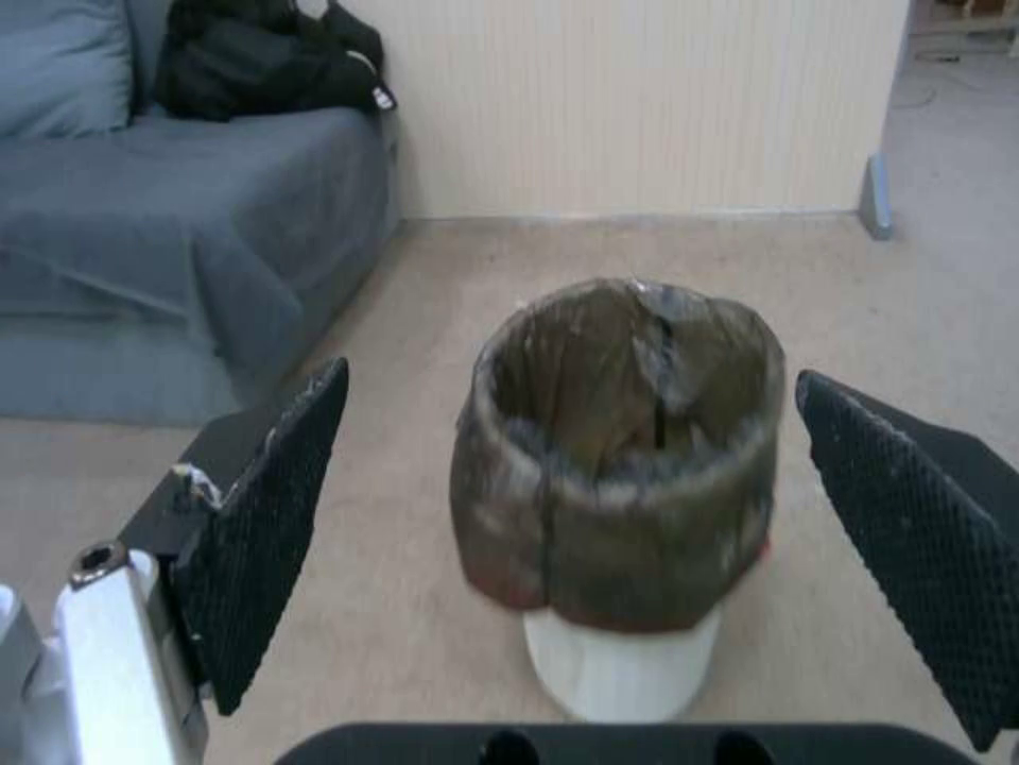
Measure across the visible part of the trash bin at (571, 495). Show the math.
True size ≈ 24.3 cm
Endpoints: (450, 484), (772, 515)
Apparent size = √((772 - 450)² + (515 - 484)²) = 323 px
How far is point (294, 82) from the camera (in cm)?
111.2
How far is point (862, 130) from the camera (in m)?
1.19
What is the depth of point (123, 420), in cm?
89.5
